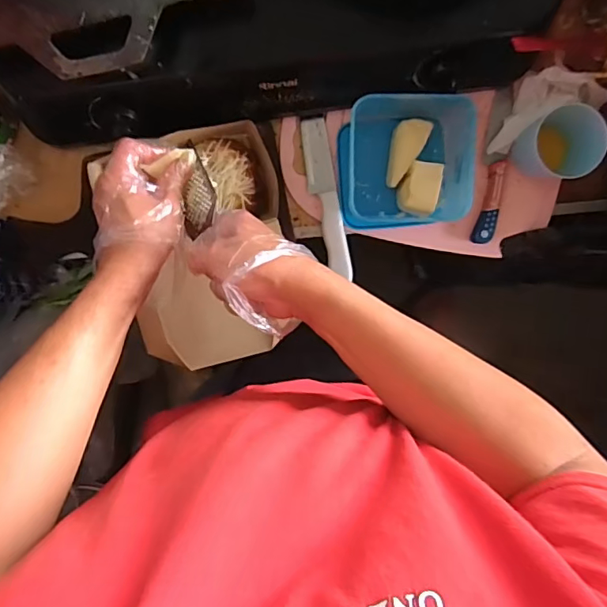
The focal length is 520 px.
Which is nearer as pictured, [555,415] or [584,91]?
[555,415]

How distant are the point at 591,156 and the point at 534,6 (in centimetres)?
18.5

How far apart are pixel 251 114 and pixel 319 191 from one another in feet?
0.388

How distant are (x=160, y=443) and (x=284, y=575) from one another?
17.2 centimetres

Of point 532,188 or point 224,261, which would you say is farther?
point 532,188

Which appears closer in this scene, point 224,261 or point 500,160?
point 224,261

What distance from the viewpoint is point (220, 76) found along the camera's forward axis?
56.5cm

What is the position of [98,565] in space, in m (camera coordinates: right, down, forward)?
(-0.104, 0.133, 0.263)

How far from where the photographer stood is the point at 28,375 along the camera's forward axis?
0.382 m

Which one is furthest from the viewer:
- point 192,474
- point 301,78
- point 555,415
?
point 301,78

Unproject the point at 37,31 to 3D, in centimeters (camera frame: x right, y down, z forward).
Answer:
(-23.4, -24.0, 45.5)

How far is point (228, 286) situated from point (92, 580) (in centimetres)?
20.1

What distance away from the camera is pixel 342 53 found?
0.560m

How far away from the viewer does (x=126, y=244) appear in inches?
16.96

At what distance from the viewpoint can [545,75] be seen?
1.842ft

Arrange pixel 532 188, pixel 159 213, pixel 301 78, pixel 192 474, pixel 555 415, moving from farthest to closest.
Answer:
pixel 532 188 → pixel 301 78 → pixel 159 213 → pixel 555 415 → pixel 192 474

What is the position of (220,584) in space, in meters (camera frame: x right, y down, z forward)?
(-0.040, 0.135, 0.247)

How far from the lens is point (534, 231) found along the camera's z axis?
2.080 ft

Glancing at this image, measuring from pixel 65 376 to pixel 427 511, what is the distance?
27.9 cm

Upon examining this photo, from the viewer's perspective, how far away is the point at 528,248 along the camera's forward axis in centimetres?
64.1

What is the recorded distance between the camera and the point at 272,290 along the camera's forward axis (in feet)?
1.300

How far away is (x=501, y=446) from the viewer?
33.8 centimetres

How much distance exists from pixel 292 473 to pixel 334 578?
8.4 cm
